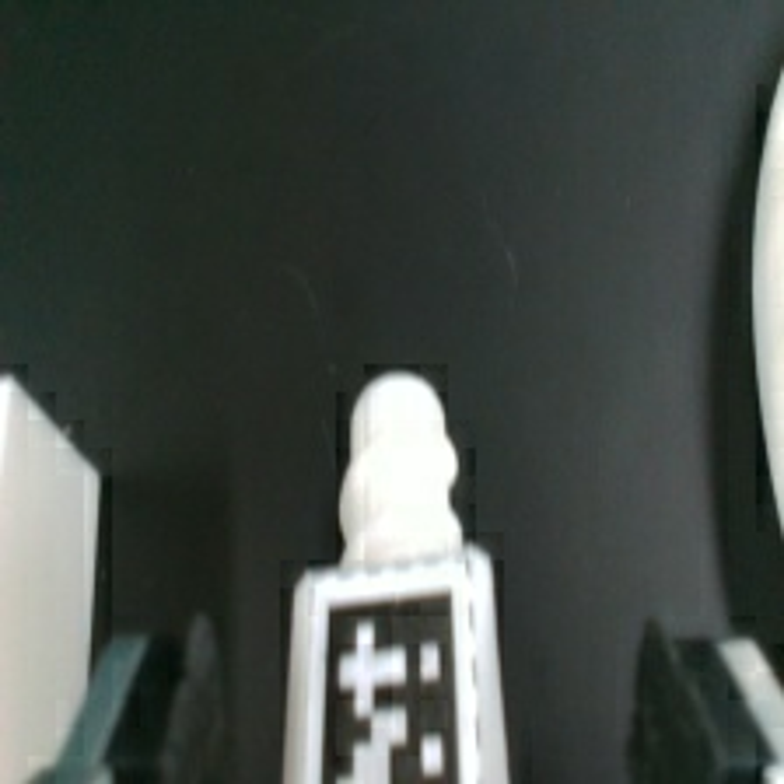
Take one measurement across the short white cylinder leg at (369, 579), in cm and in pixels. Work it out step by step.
Real size ≈ 2.9 cm
Opposite edges: (302, 579), (488, 579)
Size in the image = 488 − 302 = 186 px
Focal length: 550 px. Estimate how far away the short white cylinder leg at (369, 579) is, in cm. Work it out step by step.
Distance from the camera = focal length × real size ÷ size in the image = 550 × 2.9 ÷ 186 = 8.6 cm
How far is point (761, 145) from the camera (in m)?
0.14
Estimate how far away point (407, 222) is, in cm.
14.7
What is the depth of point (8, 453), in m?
0.12
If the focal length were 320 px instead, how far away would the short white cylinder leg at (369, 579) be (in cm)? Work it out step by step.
Distance from the camera = focal length × real size ÷ size in the image = 320 × 2.9 ÷ 186 = 5.0 cm
